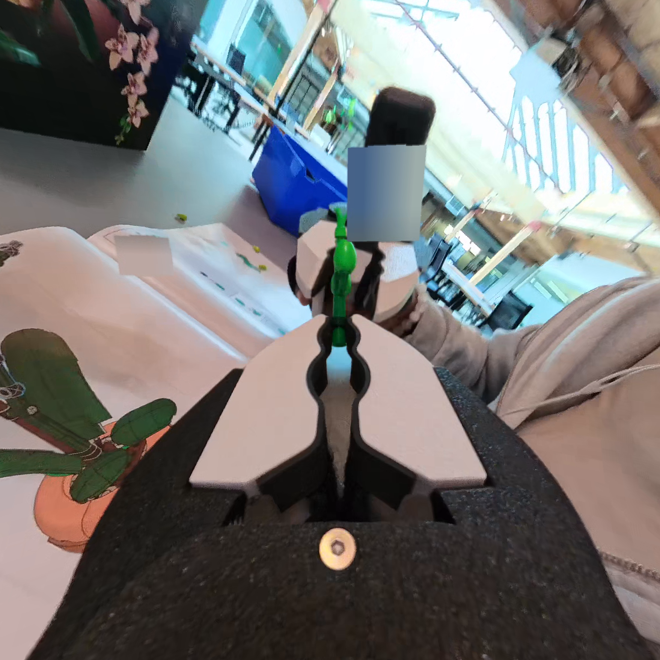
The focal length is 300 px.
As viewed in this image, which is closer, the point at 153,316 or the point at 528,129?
the point at 153,316

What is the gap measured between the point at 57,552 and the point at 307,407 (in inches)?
3.56

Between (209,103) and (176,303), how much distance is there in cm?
516.2

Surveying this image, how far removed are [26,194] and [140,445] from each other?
0.616 feet

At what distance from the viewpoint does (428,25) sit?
14.636ft

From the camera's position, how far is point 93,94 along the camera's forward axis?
0.907 ft

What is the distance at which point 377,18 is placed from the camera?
15.677 feet

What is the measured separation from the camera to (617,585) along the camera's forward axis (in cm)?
14.7

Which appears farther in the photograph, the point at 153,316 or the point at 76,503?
the point at 153,316

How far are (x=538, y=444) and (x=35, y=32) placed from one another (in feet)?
1.54

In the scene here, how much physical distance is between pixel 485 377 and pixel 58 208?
1.394 feet

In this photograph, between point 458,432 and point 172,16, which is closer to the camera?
point 458,432

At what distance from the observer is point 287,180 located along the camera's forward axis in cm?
48.8

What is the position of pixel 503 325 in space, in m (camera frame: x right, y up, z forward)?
(1.644, 0.030, 2.808)

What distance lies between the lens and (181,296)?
21.9 cm

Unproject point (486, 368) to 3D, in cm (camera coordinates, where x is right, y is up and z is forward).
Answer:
(19.2, -4.9, 36.1)

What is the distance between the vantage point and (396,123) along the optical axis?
0.21m

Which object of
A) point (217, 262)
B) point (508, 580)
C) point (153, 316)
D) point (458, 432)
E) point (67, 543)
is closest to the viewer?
point (508, 580)

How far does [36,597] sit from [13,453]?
0.149 ft

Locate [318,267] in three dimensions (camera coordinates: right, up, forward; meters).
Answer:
(-0.006, 0.032, 0.159)

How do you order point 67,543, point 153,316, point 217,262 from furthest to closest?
point 217,262
point 153,316
point 67,543

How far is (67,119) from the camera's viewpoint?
27.1cm

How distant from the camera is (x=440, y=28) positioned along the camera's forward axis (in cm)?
437.5
